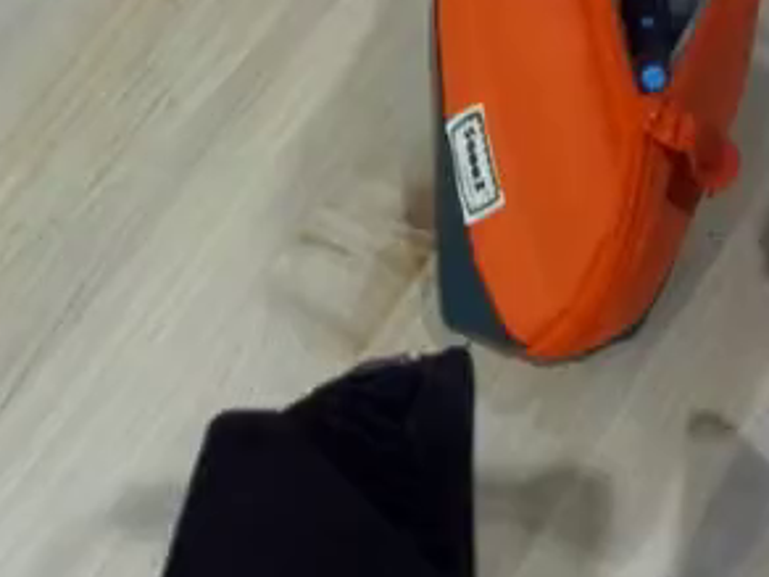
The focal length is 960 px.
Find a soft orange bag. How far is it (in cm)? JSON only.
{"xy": [596, 69], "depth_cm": 29.5}
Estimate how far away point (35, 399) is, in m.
0.342
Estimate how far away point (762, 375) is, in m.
0.369
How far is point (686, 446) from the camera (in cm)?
36.0
